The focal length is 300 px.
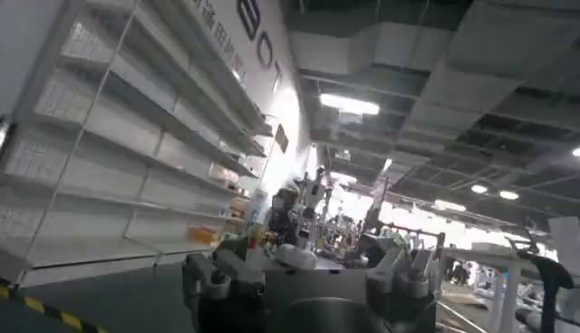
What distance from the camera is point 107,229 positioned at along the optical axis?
7.026 feet

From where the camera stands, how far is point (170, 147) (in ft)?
8.410

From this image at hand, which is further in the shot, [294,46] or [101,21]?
[294,46]

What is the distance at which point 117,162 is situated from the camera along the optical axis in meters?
2.025

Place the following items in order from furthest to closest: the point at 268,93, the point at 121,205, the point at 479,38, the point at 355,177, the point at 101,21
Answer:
1. the point at 355,177
2. the point at 268,93
3. the point at 479,38
4. the point at 121,205
5. the point at 101,21

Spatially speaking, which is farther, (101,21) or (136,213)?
(136,213)

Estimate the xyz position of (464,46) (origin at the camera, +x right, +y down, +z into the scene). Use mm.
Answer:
(1887, -1390, 3284)

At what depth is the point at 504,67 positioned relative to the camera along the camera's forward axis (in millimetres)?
3398

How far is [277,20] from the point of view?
13.837 feet

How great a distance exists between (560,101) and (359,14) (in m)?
3.128

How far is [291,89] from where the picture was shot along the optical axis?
581.5 centimetres

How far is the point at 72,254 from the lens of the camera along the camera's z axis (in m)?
1.598

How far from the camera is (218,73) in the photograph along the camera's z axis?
8.976ft

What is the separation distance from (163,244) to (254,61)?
2432mm

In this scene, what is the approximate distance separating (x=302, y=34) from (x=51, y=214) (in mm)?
4096

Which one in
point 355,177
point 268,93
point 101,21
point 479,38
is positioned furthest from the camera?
point 355,177

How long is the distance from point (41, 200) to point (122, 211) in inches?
28.44

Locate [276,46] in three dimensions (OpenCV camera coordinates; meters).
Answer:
(-0.252, -1.886, 4.488)

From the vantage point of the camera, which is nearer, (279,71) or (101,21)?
(101,21)

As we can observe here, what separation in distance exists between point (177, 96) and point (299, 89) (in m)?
4.340

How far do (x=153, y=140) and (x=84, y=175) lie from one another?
0.604 meters

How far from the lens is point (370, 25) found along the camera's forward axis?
166.53 inches

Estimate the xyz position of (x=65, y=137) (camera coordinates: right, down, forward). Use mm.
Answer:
(-1210, -187, 1575)
